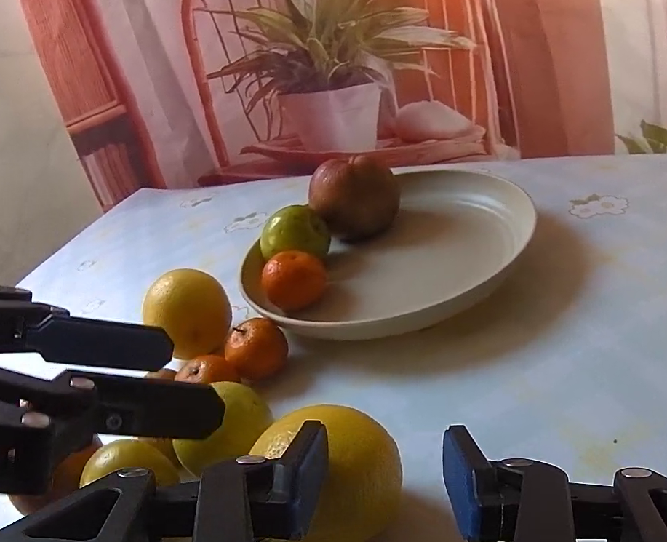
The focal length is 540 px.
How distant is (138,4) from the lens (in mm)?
666

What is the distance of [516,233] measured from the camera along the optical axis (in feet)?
1.098

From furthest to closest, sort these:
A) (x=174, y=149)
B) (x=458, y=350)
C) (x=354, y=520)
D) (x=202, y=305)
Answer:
(x=174, y=149)
(x=202, y=305)
(x=458, y=350)
(x=354, y=520)

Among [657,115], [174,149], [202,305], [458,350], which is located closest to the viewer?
[458,350]

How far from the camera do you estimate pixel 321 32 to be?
59.5 cm

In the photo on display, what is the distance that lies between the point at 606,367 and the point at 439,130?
1.393 feet

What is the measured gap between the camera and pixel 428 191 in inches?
16.58

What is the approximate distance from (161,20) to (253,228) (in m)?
0.391

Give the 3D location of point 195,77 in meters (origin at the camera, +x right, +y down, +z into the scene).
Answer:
(-0.195, -0.269, 0.710)

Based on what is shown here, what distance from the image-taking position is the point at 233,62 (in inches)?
26.42

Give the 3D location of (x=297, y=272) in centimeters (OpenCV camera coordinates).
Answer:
(-2.2, 0.1, 33.2)

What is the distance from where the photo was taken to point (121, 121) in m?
0.800

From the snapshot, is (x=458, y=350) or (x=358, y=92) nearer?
(x=458, y=350)

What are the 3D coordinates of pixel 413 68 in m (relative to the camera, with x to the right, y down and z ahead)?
(0.085, -0.226, 0.574)

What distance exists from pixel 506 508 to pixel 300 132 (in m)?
0.647

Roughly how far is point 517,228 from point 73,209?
102.4 centimetres

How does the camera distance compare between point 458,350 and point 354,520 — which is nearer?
point 354,520

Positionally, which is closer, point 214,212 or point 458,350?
point 458,350

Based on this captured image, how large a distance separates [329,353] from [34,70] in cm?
100.3

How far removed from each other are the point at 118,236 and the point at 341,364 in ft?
1.346

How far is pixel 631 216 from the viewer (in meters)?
0.336

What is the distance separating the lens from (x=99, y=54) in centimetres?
73.8

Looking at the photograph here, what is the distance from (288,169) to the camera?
733 mm
